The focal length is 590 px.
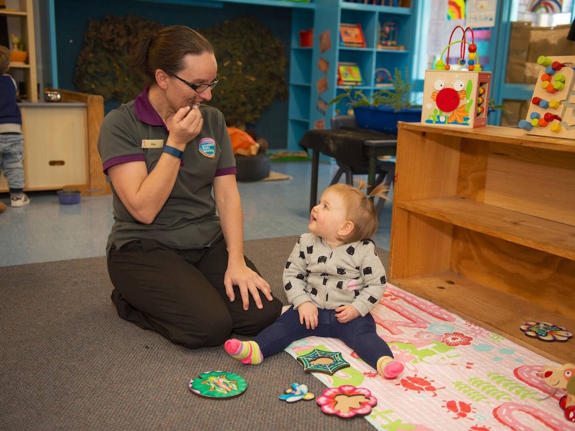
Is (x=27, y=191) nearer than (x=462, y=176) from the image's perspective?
No

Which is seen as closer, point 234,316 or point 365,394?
point 365,394

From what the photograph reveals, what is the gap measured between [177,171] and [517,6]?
13.1 feet

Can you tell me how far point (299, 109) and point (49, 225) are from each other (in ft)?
12.8

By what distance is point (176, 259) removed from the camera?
2.05 m

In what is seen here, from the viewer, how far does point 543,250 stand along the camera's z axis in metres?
2.05

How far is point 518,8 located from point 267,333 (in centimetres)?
409

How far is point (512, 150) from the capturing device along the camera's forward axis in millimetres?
2442

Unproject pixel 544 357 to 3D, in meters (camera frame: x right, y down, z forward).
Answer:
(0.86, 0.48, 1.97)

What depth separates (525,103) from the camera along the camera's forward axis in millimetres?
4805

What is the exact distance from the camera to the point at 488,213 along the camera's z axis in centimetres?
236

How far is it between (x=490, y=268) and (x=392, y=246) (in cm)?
45

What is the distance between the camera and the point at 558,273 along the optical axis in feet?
7.56

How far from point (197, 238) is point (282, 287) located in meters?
0.61

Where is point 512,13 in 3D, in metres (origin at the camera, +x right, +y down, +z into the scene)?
(1.86, -1.67, 4.87)

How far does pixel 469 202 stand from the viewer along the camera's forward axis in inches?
101

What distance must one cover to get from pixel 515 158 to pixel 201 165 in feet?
4.24

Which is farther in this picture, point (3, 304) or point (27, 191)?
point (27, 191)

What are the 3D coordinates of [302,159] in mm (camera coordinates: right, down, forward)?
(165, -619, 6507)

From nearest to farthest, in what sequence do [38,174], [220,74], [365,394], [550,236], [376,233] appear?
1. [365,394]
2. [550,236]
3. [376,233]
4. [38,174]
5. [220,74]

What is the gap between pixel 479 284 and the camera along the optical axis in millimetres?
2643

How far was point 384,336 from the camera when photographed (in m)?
2.10

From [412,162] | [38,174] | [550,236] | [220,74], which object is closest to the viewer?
[550,236]
